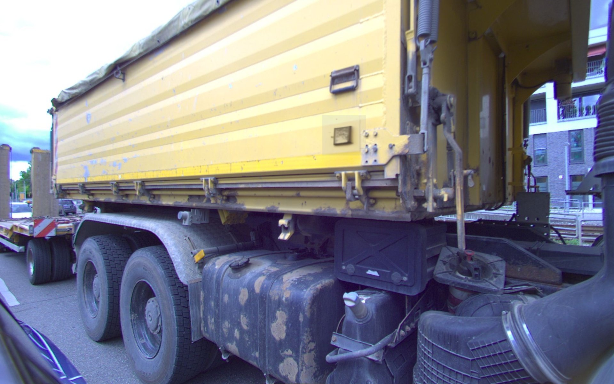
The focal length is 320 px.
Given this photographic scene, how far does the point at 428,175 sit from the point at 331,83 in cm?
59

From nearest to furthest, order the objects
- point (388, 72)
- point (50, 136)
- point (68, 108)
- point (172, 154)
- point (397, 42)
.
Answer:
1. point (397, 42)
2. point (388, 72)
3. point (172, 154)
4. point (68, 108)
5. point (50, 136)

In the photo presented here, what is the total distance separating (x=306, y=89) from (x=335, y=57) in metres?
0.30

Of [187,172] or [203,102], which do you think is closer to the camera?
[203,102]

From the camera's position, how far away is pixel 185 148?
5.60ft

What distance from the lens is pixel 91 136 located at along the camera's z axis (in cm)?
309

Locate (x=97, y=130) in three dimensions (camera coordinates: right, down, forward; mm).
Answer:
(-1908, -544, 2970)

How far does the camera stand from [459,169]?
1.03m

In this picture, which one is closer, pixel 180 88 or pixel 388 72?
pixel 388 72

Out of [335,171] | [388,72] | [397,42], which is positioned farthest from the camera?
[335,171]

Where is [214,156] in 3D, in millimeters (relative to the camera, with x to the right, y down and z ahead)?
(-527, -205, 1917)

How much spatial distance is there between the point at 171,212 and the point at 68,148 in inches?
65.7

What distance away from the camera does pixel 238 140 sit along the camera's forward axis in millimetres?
1923

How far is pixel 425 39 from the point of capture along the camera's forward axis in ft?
3.42

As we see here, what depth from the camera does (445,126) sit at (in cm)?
129

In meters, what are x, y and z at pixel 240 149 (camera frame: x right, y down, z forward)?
(-0.37, -0.24, 1.91)

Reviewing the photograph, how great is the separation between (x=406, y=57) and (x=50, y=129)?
4808 mm

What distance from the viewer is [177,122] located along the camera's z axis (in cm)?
172

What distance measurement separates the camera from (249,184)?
156cm

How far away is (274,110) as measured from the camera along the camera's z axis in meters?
1.85

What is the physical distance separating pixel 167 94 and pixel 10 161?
46.7 ft

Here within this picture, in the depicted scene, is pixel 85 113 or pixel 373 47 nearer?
pixel 373 47

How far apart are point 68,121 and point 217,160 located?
2773 mm
